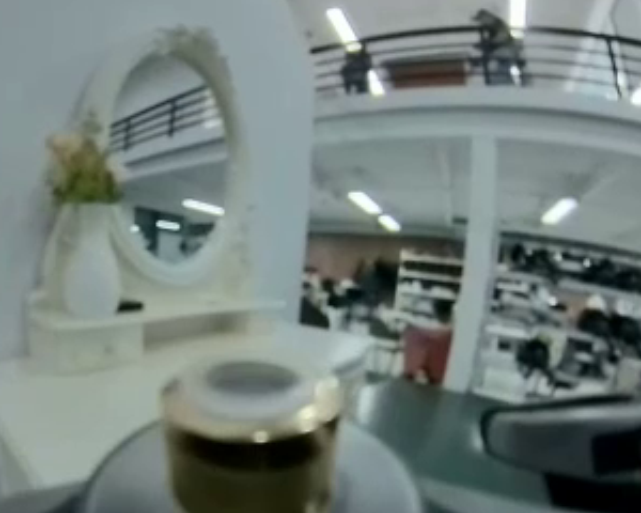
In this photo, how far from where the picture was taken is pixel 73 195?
1.426 feet

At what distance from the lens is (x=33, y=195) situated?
0.46 meters

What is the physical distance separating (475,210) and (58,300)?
3102 millimetres

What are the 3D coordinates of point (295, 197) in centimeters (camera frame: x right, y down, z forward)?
(-10.5, -26.3, 145.6)

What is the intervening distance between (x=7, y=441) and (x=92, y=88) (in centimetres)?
66.0

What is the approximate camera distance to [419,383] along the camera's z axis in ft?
9.48

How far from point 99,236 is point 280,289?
0.94 meters

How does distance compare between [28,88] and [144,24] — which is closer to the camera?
[28,88]

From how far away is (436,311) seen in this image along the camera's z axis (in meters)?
3.15

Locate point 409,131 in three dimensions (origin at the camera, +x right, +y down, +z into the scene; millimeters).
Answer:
(910, -1263, 3311)

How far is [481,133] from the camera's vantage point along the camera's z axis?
2906mm

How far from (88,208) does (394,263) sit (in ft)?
16.88

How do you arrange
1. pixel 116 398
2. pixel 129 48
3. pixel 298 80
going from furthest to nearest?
1. pixel 298 80
2. pixel 129 48
3. pixel 116 398

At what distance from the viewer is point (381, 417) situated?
203.9 centimetres

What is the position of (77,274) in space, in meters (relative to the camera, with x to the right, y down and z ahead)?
(-0.394, 0.017, 0.436)

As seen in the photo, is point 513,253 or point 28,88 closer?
point 28,88

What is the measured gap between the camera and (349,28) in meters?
3.93

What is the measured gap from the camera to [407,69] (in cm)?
354.1

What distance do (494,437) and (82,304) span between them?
0.56 m

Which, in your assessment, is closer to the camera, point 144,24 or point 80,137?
point 80,137

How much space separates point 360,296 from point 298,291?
284.1 cm

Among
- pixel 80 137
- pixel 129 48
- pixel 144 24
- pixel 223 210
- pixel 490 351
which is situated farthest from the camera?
pixel 490 351

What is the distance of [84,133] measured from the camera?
395 millimetres
